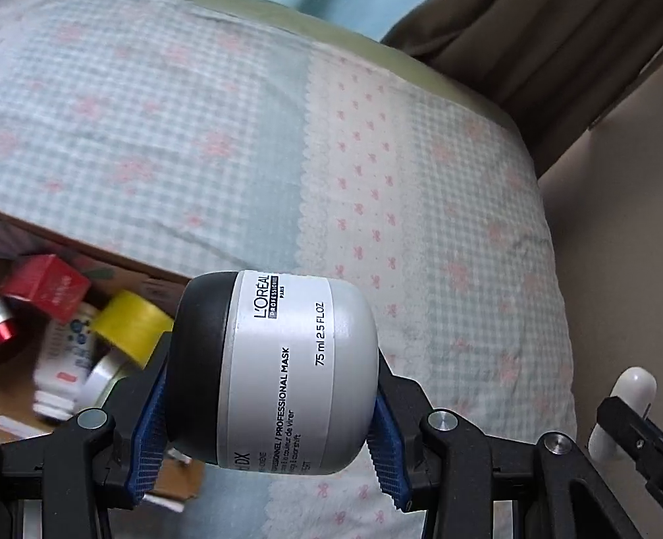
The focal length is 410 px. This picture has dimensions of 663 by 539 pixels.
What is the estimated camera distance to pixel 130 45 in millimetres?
442

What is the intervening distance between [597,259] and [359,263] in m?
0.598

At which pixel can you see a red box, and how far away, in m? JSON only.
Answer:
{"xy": [45, 286], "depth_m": 0.239}

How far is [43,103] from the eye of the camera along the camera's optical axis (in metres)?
0.366

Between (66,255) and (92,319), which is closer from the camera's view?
(66,255)

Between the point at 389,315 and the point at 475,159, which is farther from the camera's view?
the point at 475,159

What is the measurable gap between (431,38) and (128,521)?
2.908ft

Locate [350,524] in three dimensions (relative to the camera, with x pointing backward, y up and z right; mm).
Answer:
(-362, -265, 29)

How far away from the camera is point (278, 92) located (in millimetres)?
517

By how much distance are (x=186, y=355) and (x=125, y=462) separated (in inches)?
1.00

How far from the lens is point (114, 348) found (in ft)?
0.921

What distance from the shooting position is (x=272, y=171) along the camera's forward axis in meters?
0.468

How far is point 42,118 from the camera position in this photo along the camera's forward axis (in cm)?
36.0

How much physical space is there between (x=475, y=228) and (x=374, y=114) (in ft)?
0.749

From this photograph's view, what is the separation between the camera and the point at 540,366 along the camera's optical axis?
545 millimetres

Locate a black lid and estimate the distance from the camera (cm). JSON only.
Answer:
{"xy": [199, 371], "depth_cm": 7.4}

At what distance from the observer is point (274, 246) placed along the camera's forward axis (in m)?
0.437

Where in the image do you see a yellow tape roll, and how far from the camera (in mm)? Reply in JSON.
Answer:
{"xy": [131, 329], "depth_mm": 264}

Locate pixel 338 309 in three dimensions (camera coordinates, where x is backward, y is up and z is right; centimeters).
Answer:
(-8.6, -0.8, 0.2)

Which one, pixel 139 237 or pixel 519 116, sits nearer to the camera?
pixel 139 237

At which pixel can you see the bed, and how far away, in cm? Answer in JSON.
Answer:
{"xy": [111, 114], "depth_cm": 40.1}
